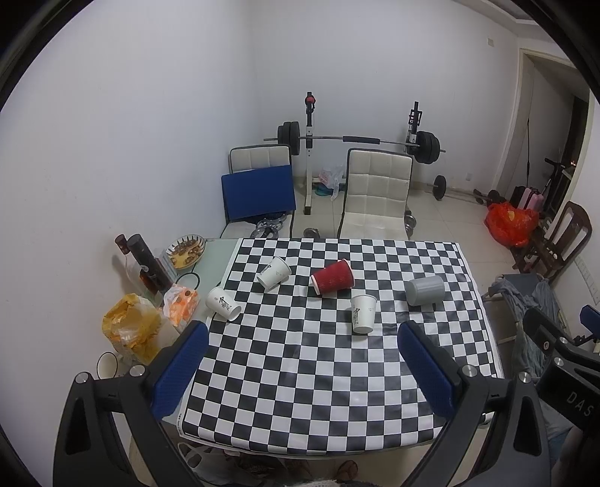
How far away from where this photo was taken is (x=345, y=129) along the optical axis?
204.8cm

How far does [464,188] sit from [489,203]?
412 mm

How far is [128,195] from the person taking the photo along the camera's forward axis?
0.576 m

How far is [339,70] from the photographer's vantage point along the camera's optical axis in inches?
63.38

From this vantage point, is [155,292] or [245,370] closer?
[245,370]

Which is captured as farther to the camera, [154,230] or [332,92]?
[332,92]

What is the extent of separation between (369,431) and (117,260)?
843 millimetres

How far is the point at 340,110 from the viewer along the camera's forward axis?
1908mm

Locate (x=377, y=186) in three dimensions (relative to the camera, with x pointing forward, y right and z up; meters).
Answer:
(1.335, 0.474, 0.419)

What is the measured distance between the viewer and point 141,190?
25.04 inches

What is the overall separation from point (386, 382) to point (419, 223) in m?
1.927

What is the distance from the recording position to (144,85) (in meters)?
0.499

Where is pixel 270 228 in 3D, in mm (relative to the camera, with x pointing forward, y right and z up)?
(1374, -189, 150)

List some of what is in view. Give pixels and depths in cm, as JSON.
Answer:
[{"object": "snack dish", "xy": [186, 251], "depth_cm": 81.9}, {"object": "checkered tablecloth", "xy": [300, 360], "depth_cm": 54.2}, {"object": "red ribbed cup", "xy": [333, 277], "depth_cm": 64.3}, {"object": "barbell rack", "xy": [356, 141], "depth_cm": 186.7}, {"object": "grey cup", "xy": [426, 289], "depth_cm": 59.1}]

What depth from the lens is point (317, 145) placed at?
2.181m

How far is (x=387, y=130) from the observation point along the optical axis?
2.018 metres

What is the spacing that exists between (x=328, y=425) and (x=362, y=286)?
42.4 centimetres

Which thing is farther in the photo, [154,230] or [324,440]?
[154,230]
